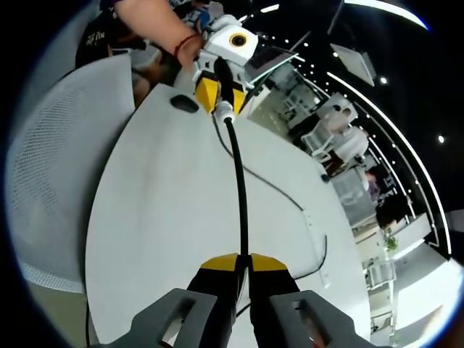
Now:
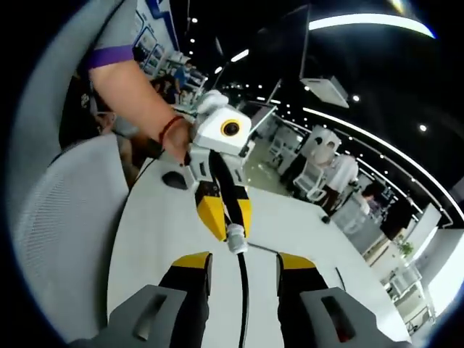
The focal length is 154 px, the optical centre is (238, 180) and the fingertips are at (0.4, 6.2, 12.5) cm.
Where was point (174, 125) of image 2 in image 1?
[189, 41]
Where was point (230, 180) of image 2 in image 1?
[230, 76]
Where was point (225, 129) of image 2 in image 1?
[233, 40]
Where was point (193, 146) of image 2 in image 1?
[203, 50]
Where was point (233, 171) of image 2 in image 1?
[235, 74]
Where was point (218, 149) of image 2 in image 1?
[225, 57]
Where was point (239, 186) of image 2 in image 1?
[237, 83]
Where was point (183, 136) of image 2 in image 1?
[195, 47]
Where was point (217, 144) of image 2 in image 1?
[224, 51]
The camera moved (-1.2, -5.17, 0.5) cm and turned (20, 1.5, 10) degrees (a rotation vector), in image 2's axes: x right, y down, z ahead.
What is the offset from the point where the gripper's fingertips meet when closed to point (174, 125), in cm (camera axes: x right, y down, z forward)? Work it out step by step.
Match in image 1: (189, 41)
Lens distortion: too large to triangulate
Depth ≈ 23.4 cm
Right of the camera ≈ -10.9 cm
Down from the camera ≈ -9.4 cm
Offset = (right, down, depth) - fingertips = (-10.9, -9.4, 23.4) - (0.4, 6.2, 12.5) = (-11.3, -15.6, 10.9) cm
Between the fingers? no
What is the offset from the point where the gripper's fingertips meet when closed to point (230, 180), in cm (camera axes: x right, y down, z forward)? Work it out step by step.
Match in image 1: (230, 76)
Lens distortion: too large to triangulate
Depth ≈ 19.9 cm
Right of the camera = (x - centre x) * depth / focal length = (230 - 238) * 19.9 / 154 = -1.0 cm
Down from the camera = (y - centre y) * depth / focal length = (180 - 180) * 19.9 / 154 = 0.0 cm
Offset = (right, down, depth) - fingertips = (-1.0, 0.0, 19.9) - (0.4, 6.2, 12.5) = (-1.4, -6.2, 7.4) cm
Between the fingers? no
